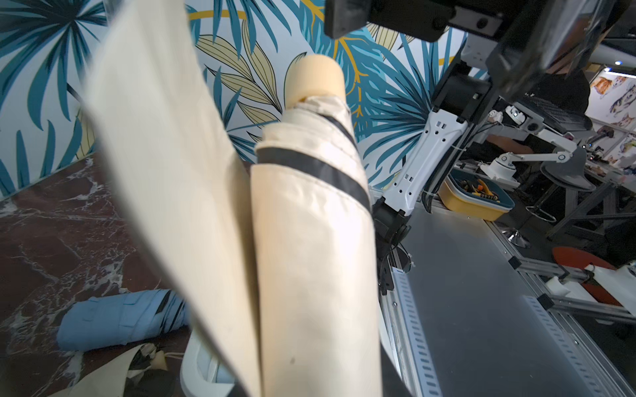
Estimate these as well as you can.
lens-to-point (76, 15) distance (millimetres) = 509
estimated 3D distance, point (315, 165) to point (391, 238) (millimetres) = 443
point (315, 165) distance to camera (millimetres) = 65
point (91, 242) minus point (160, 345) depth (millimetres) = 86
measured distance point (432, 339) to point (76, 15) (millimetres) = 1016
